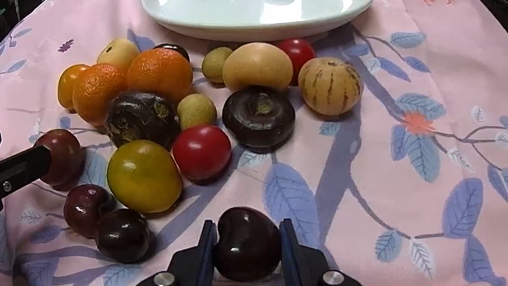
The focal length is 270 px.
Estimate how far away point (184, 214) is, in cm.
14.3
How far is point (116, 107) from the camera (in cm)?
14.5
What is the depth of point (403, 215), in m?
0.132
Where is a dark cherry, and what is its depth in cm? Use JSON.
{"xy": [248, 246], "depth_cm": 10.4}
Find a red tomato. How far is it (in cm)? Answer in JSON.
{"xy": [201, 152], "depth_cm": 14.1}
